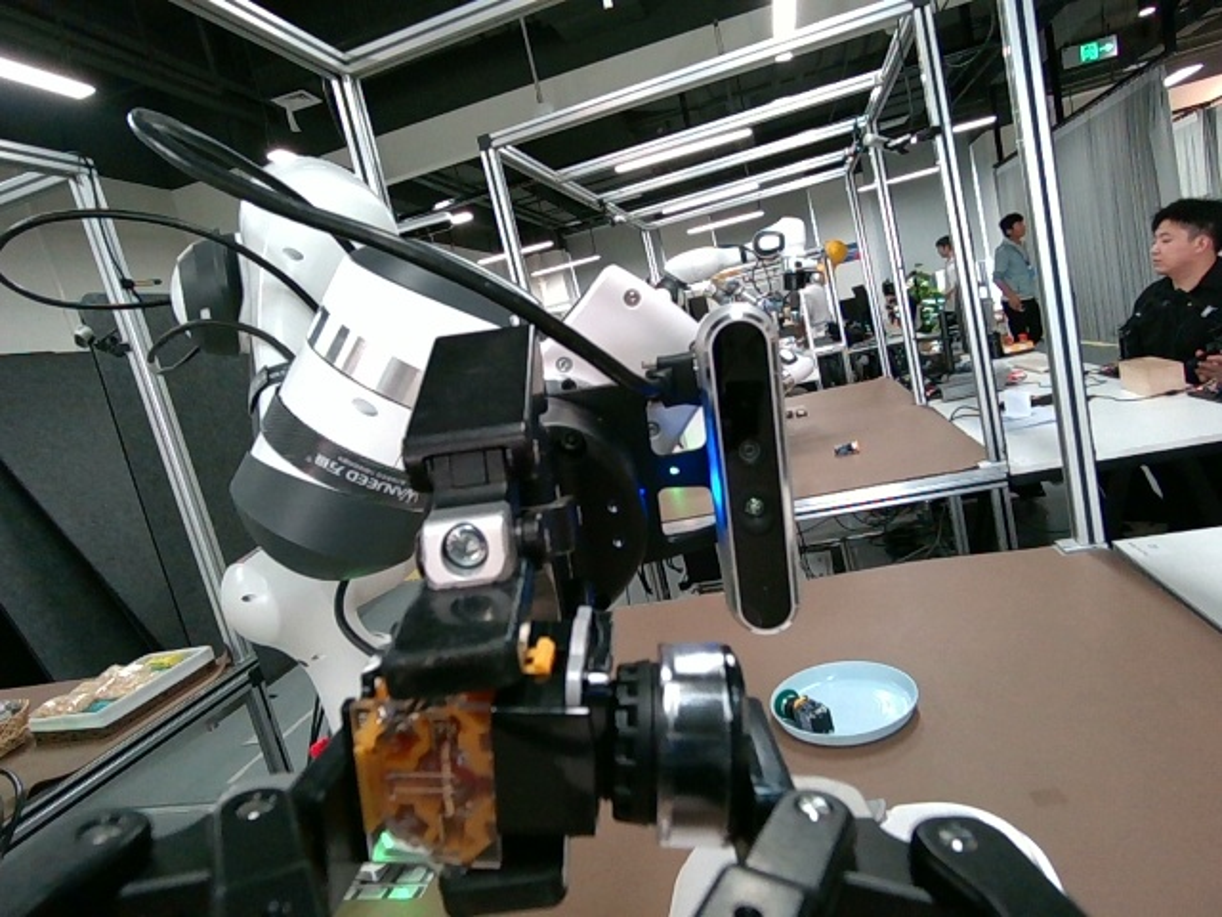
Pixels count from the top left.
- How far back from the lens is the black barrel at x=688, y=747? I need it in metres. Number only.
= 0.124
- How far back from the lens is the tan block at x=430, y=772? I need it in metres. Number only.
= 0.126
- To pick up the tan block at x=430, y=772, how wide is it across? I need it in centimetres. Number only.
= 2.4
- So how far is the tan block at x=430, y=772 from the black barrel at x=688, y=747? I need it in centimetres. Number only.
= 4.4
